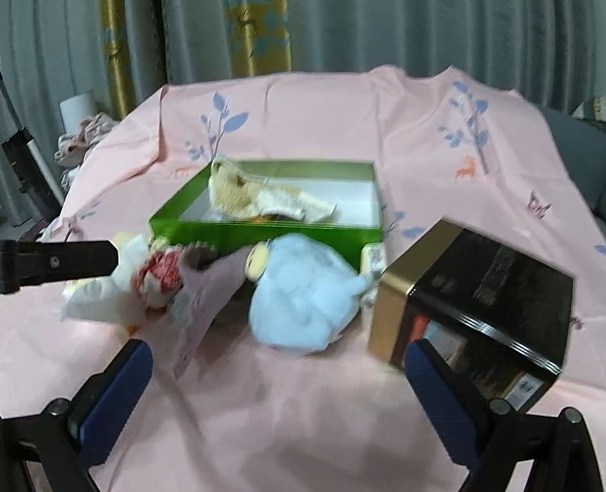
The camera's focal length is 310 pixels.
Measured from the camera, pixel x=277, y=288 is twenty-three centimetres away.
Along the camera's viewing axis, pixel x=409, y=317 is nineteen centimetres out.
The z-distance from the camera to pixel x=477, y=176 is fifty-one centimetres.
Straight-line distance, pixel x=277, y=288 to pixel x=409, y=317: ten centimetres.
